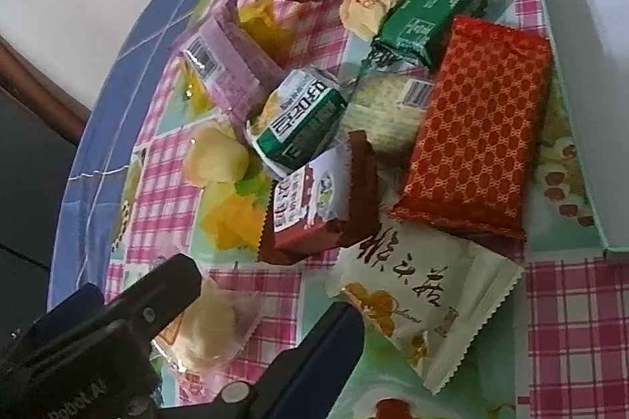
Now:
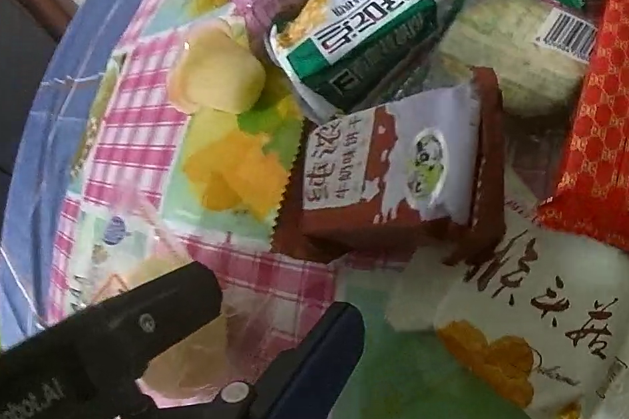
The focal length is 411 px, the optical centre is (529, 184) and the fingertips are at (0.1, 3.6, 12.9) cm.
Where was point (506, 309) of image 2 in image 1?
[378, 274]
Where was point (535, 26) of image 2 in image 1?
[397, 94]
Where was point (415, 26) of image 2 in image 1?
[329, 109]
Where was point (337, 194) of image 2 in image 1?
[289, 219]
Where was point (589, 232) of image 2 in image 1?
[425, 220]
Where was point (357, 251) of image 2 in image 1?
[310, 257]
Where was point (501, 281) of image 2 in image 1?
[377, 257]
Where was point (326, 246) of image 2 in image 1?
[292, 256]
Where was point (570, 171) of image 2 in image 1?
[408, 183]
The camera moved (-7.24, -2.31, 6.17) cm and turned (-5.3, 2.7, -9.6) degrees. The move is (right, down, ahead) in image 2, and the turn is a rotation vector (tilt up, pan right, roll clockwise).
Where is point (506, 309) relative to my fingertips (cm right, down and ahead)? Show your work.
In image 1: (378, 274)
Lens distortion: too large to triangulate
Depth ≈ 10.9 cm
Right of the camera = (x - centre x) × depth / focal length = (506 - 529) × 10.9 / 411 = -0.6 cm
Down from the camera = (y - centre y) × depth / focal length = (309 - 184) × 10.9 / 411 = 3.3 cm
From the fingertips = (right, down, depth) - fingertips = (-0.6, 3.3, 10.9) - (0.1, 3.6, 12.9) = (-0.7, -0.3, -2.0) cm
Would the fingertips close on that exact spot? yes
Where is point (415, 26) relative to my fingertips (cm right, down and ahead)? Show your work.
In image 1: (329, 109)
Lens distortion: too large to triangulate
Depth ≈ 14.0 cm
Right of the camera ≈ -4.2 cm
Down from the camera ≈ -5.9 cm
From the fingertips = (right, down, depth) - fingertips = (-4.2, -5.9, 14.0) - (0.1, 3.6, 12.9) = (-4.3, -9.5, 1.1) cm
Would the fingertips close on that exact spot? no
